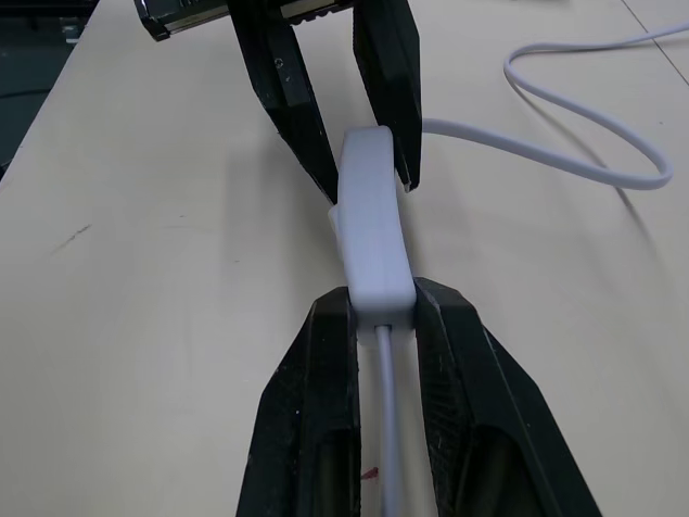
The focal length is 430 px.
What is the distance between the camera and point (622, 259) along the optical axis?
0.691ft

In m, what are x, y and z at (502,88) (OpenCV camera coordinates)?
(0.103, -0.111, 0.279)

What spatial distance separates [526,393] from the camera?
65mm

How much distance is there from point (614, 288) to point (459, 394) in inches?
6.90

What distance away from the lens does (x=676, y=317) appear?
7.70 inches

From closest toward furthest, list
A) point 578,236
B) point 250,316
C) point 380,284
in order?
1. point 380,284
2. point 250,316
3. point 578,236

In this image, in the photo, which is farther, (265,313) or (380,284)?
(265,313)

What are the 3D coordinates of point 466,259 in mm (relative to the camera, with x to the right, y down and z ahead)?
(56, 0, 198)

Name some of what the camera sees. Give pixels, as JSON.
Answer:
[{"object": "cord", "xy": [561, 100]}]

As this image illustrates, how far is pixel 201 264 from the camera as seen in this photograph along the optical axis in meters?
0.182

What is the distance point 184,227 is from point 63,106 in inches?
4.55

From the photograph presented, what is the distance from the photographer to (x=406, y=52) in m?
0.129

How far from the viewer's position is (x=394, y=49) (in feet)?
0.420

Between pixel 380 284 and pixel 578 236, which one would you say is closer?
pixel 380 284

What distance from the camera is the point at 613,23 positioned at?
0.348 m

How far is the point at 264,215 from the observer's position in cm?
20.0

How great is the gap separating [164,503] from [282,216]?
0.122 m

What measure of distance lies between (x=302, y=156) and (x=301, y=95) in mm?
19
